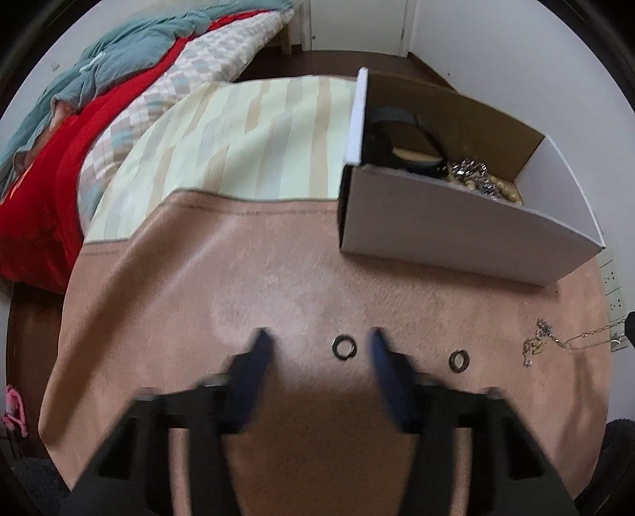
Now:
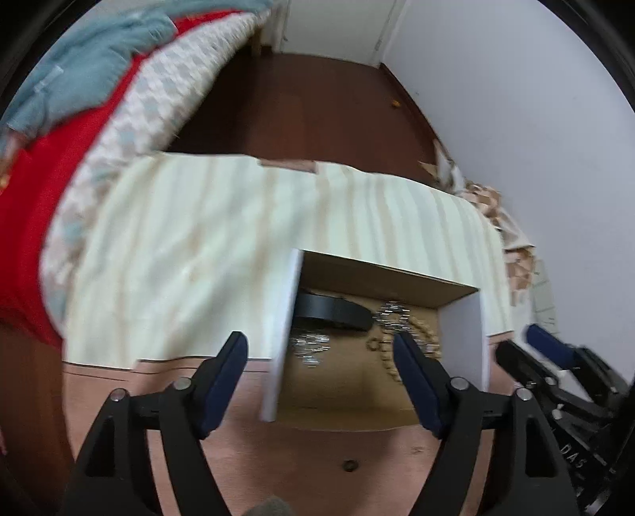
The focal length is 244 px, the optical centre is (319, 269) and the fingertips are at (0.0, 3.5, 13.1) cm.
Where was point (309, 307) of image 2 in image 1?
[383, 112]
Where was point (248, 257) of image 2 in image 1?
[310, 112]
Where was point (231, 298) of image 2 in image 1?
[292, 141]
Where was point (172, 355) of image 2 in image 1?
[214, 188]
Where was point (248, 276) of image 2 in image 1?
[311, 125]
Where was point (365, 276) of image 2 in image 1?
[435, 109]
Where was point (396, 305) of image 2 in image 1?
[472, 163]
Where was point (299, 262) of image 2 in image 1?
[366, 77]
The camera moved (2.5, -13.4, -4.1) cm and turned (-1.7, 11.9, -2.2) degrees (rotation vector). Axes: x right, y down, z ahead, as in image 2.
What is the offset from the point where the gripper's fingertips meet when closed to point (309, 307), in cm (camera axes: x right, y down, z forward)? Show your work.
Match in image 1: (383, 112)
Lens distortion: too large to triangulate
Estimated depth ≈ 17.8 cm
Right of the camera = (x − centre x) × depth / focal length = (309 − 319) × 17.8 / 244 = -0.7 cm
Down from the camera = (y − centre y) × depth / focal length = (307 − 269) × 17.8 / 244 = 2.8 cm
Offset = (right, down, depth) − fingertips = (-0.7, 2.8, 17.8) − (0.0, 3.5, 13.1) = (-0.7, -0.7, 4.7) cm
Between the fingers? no
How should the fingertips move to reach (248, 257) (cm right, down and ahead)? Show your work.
Match in image 1: (310, 112)
Lens distortion: too large to triangulate
Estimated depth ≈ 21.6 cm
Right of the camera ≈ -6.5 cm
Down from the camera ≈ -1.1 cm
Offset = (right, down, depth) − fingertips = (-6.5, -1.1, 21.6) − (0.0, 3.5, 13.1) = (-6.5, -4.6, 8.5) cm
Between the fingers? no
